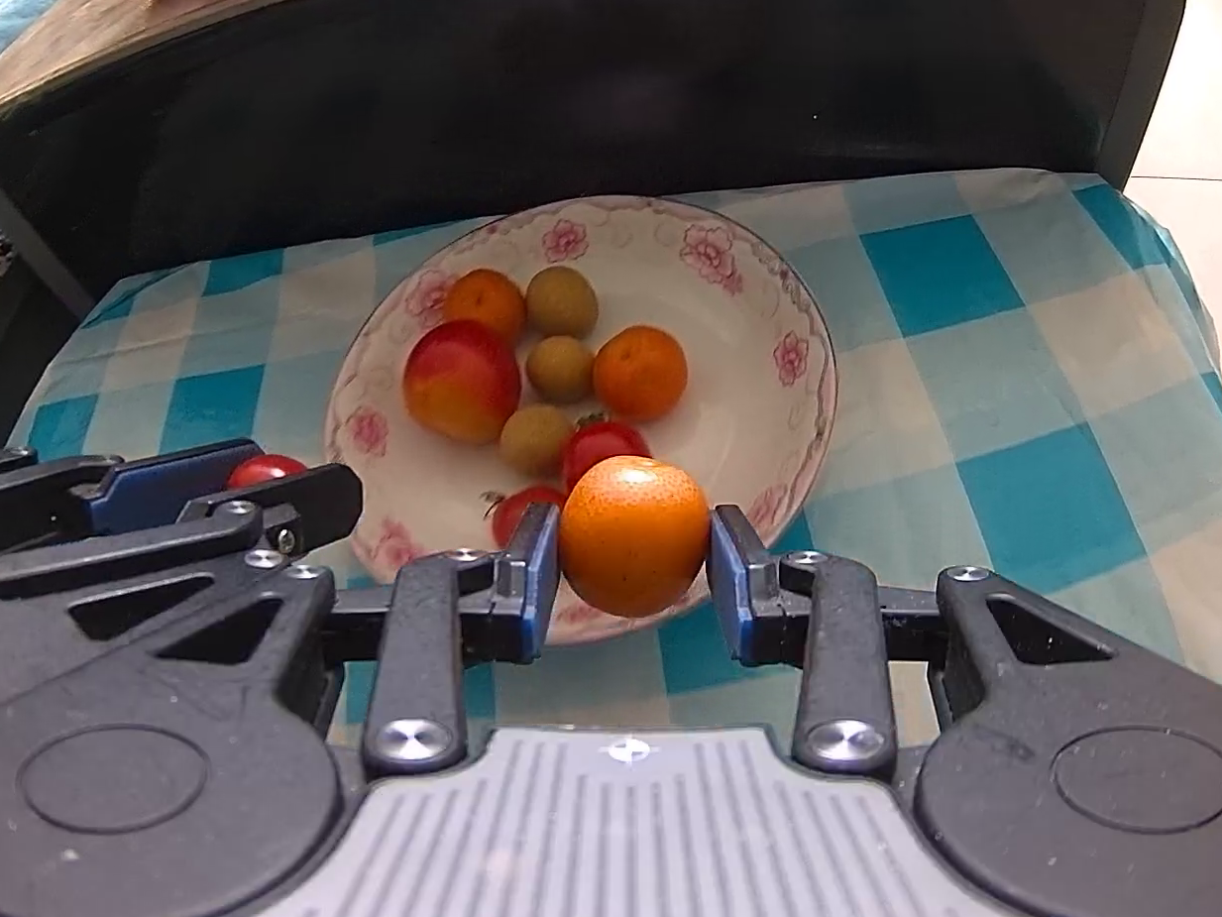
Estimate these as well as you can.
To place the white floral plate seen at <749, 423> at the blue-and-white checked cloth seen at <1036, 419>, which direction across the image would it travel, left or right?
Right

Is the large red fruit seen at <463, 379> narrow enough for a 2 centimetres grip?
No

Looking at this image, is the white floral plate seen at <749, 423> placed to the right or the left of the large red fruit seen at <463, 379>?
Right

